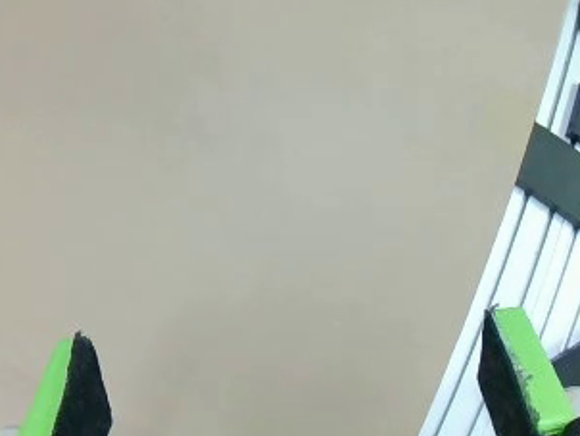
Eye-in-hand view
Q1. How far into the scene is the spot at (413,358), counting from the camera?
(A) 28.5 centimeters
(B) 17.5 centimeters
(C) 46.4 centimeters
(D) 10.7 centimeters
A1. (C)

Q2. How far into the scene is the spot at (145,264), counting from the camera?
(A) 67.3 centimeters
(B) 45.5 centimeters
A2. (B)

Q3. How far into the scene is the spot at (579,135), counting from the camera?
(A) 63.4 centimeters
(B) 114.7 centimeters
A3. (A)

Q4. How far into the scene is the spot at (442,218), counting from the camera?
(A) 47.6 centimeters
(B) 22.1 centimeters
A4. (A)

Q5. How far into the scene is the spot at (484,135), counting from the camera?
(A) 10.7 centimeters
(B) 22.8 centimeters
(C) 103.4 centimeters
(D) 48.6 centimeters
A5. (D)

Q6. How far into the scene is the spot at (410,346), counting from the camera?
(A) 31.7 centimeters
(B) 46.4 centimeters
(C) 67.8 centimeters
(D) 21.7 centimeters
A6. (B)

